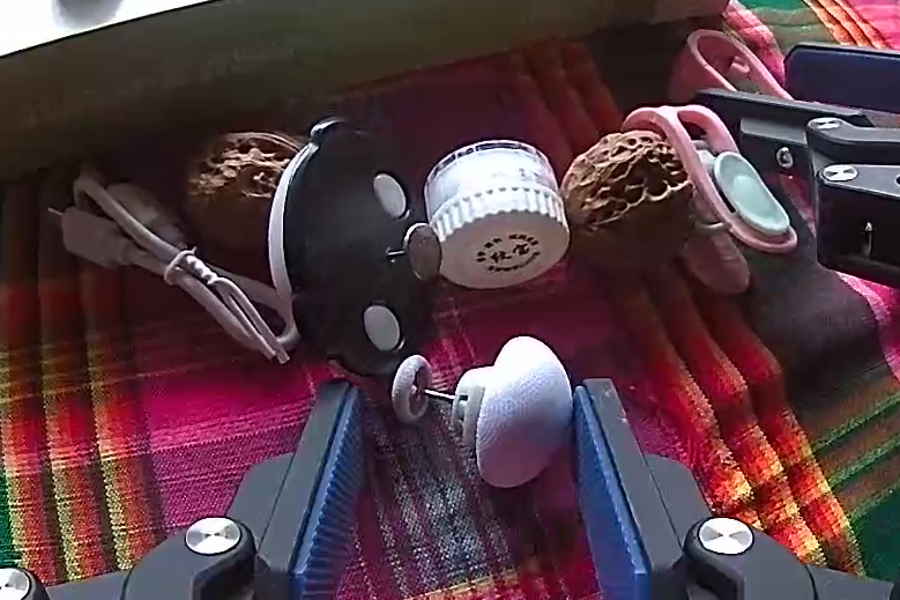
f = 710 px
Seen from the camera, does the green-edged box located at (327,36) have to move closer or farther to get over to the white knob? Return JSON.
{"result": "closer"}
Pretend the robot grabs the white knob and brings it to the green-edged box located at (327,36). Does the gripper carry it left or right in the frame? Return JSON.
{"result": "left"}
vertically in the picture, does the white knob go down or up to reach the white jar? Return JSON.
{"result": "up"}
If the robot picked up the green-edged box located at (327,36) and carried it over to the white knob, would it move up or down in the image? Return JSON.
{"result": "down"}
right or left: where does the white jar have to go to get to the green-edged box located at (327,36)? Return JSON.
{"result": "left"}
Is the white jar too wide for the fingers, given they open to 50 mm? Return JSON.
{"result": false}
